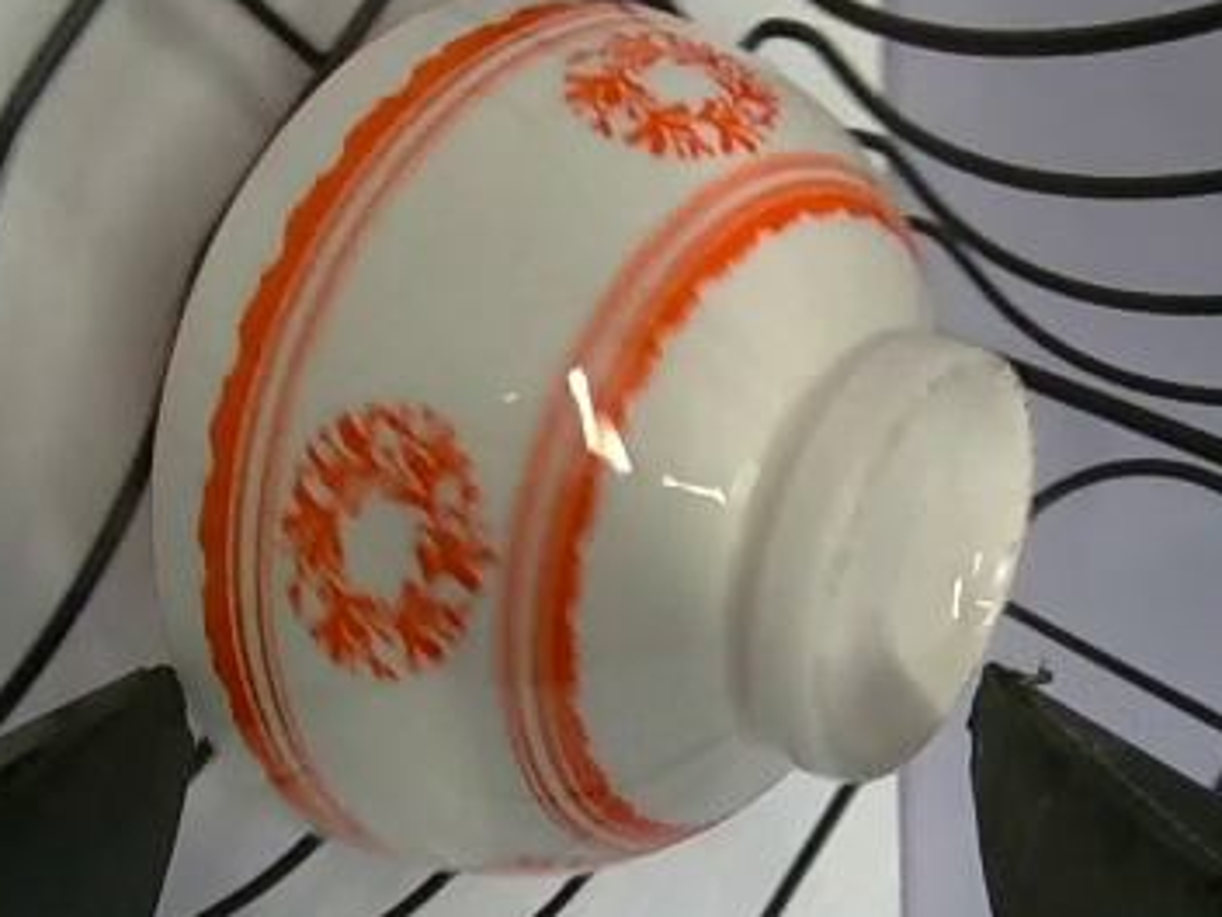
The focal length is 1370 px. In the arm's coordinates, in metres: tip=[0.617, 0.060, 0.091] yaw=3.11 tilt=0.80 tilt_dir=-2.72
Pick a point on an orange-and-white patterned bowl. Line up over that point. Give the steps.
Orange-and-white patterned bowl: at (588, 491)
Spot straight below the gripper: (572, 704)
Offset right in the picture ≈ -0.008 m
Offset up in the picture ≈ 0.035 m
Picture right, in the arm's axes = (cos(yaw), sin(yaw)) = (cos(3.11), sin(3.11)) = (-1.000, 0.032)
Picture up, in the arm's axes = (-sin(yaw), cos(yaw)) = (-0.032, -1.000)
Move = offset right × picture right + offset up × picture up = -0.008 × (-1.000, 0.032) + 0.035 × (-0.032, -1.000) = (0.007, -0.035) m
Target = tip + move = (0.617, 0.060) + (0.007, -0.035) = (0.624, 0.025) m
Distance to move = √(0.007² + (-0.035)²) = 0.036 m
Lined up to begin with (within 0.02 m)? 0.036 ≥ 0.02, so no
